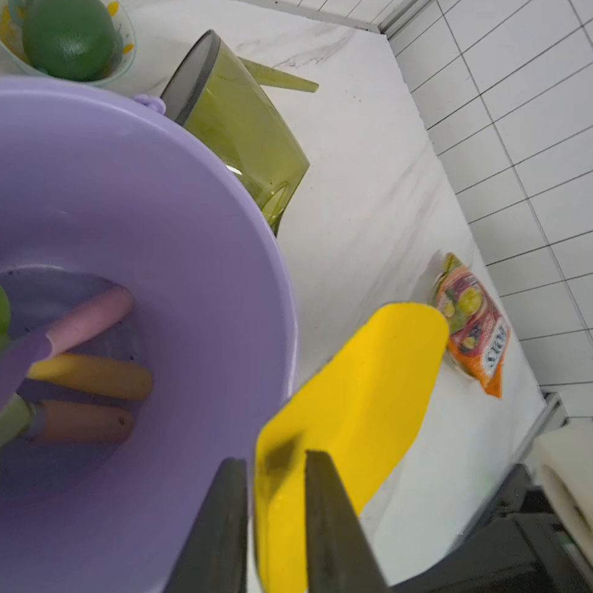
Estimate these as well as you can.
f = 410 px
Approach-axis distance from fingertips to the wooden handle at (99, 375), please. Roughly 14.6 cm
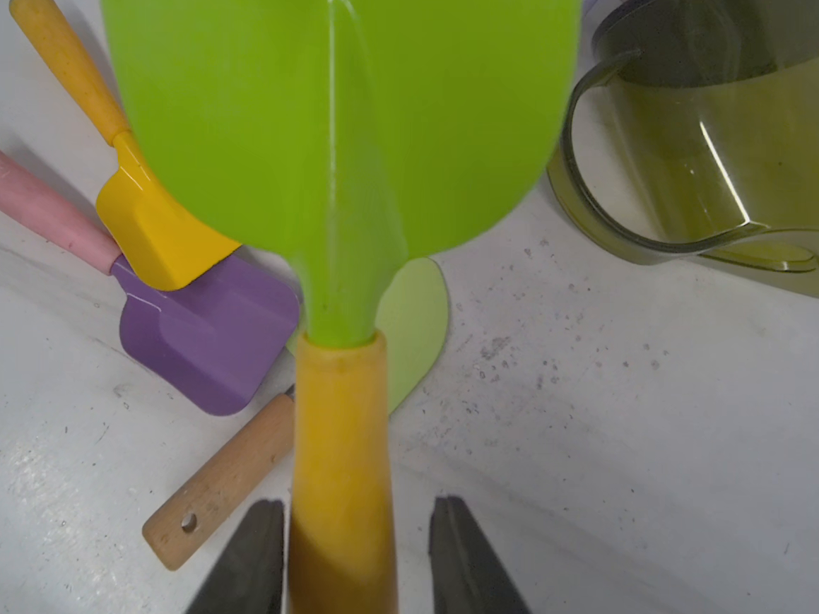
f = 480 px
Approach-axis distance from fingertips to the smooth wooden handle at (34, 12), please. Roughly 24.8 cm
